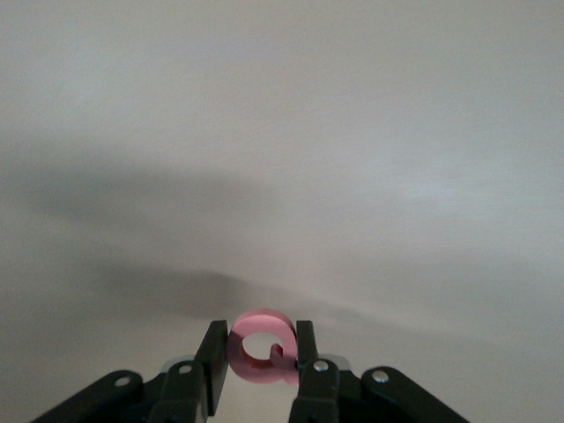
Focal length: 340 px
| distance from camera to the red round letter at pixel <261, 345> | 224 millimetres |
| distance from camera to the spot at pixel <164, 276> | 219 millimetres |
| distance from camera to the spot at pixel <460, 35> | 211 millimetres |
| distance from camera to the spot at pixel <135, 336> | 222 millimetres |
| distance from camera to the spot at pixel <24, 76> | 208 millimetres |
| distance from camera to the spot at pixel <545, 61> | 213 millimetres |
